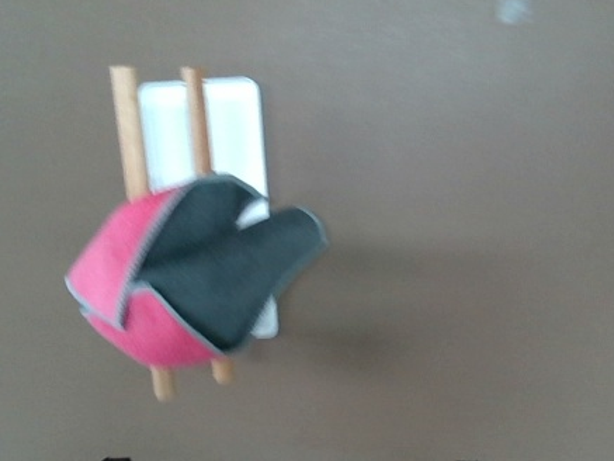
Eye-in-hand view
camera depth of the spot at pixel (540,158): 49 cm
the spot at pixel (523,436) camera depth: 54 cm
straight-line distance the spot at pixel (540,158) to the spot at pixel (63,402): 53 cm
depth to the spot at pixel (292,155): 50 cm
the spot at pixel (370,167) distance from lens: 50 cm
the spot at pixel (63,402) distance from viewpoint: 57 cm
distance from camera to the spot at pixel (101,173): 52 cm
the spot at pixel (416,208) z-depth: 50 cm
